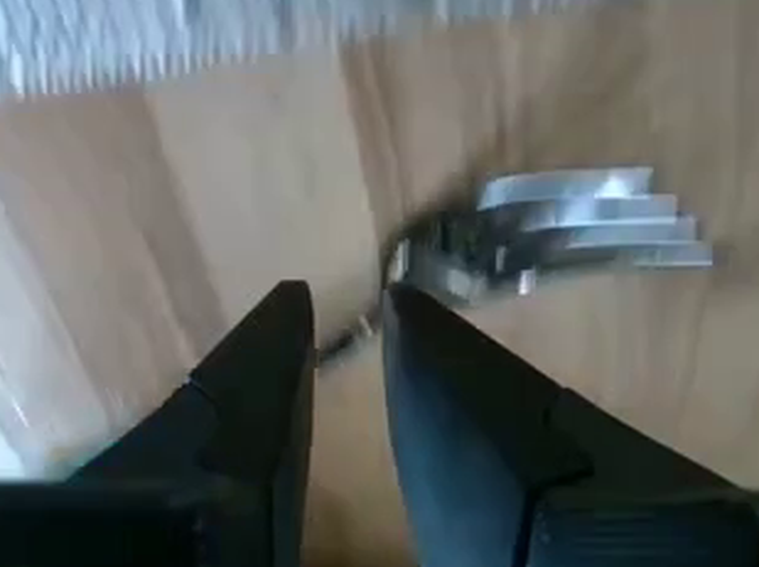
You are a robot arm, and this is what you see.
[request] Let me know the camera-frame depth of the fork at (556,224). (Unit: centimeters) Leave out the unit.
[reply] 15.6
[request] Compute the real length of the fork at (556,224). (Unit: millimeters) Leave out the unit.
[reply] 56
